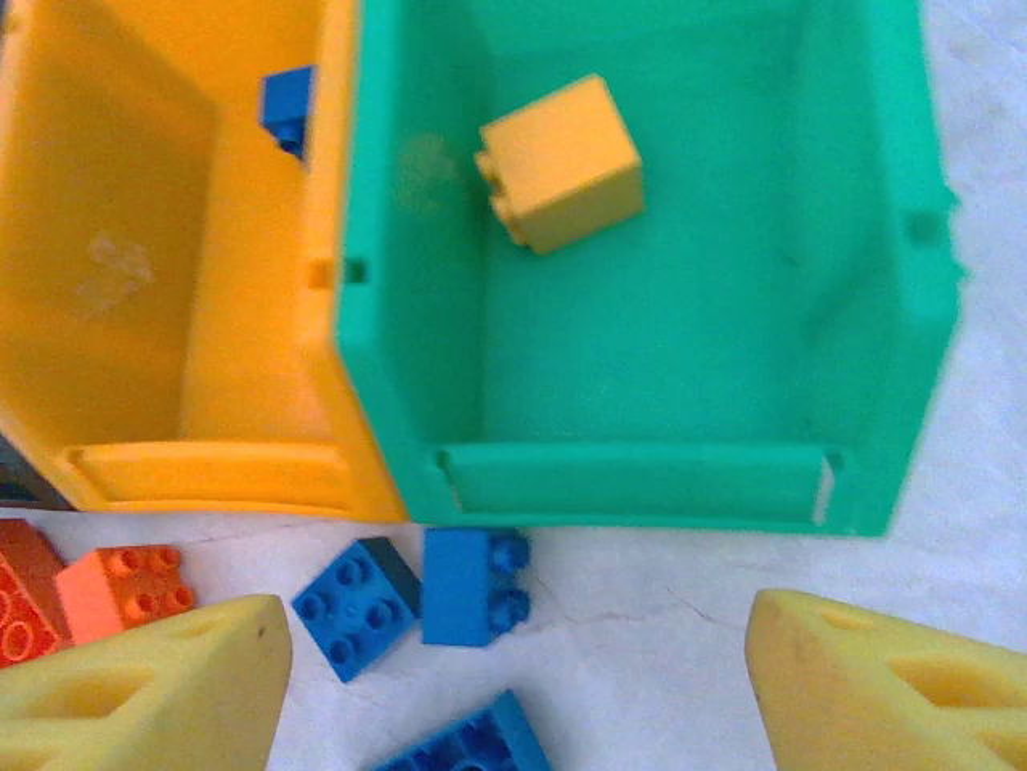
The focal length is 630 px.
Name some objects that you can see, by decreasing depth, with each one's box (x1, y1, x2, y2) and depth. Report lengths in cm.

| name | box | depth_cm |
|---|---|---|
| orange plastic bin | [0, 0, 406, 520] | 23.4 |
| blue toy brick | [262, 67, 313, 159] | 21.3 |
| red toy brick | [56, 545, 196, 646] | 20.4 |
| blue toy brick | [292, 538, 420, 683] | 19.1 |
| green plastic bin | [337, 0, 961, 535] | 18.8 |
| yellow toy brick | [475, 74, 643, 254] | 18.1 |
| blue toy brick | [422, 528, 530, 647] | 17.0 |

